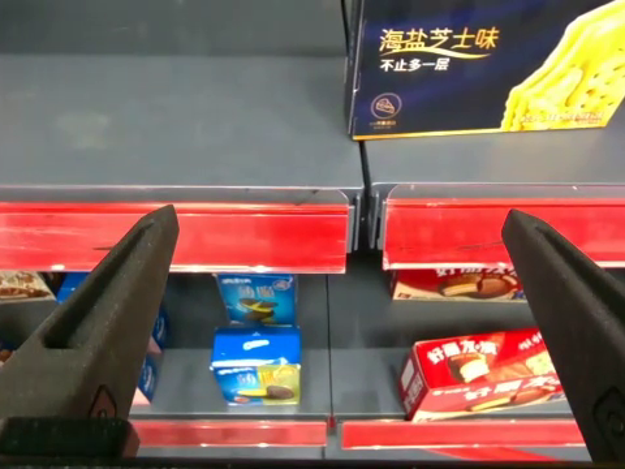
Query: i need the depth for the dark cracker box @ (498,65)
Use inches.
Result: 8.4 inches.
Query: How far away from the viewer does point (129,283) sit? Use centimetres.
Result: 9.2 centimetres.
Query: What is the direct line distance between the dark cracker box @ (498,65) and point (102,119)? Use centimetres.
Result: 23.4 centimetres.
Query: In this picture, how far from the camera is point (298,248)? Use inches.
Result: 9.2 inches.
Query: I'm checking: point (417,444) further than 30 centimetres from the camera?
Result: Yes.
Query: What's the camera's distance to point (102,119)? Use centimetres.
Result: 26.8 centimetres.
